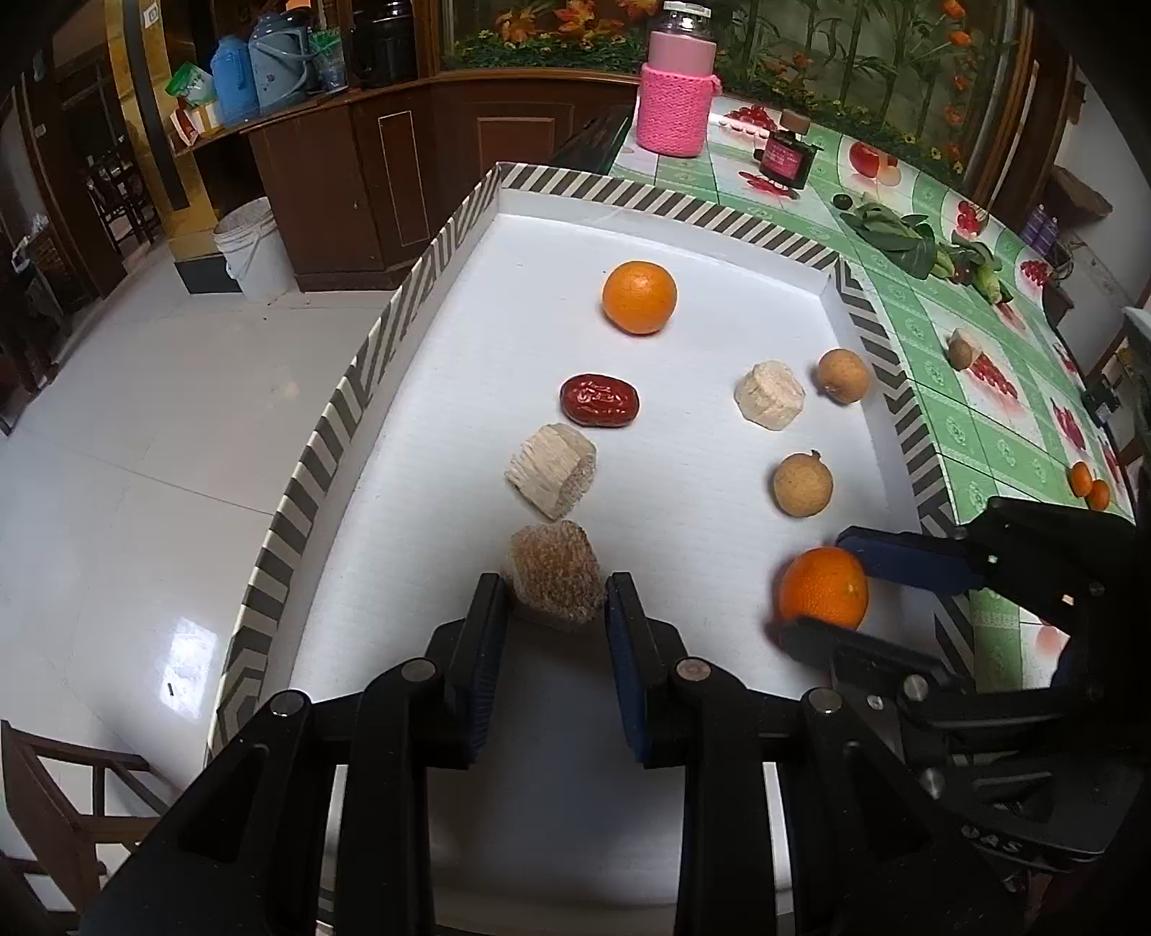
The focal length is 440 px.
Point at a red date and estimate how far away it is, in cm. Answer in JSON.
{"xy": [589, 397], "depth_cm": 15.5}
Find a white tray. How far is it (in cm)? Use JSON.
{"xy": [557, 837], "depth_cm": 9.4}
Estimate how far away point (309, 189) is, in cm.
105.2
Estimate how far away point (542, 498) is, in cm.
13.3
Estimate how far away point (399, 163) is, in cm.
106.5
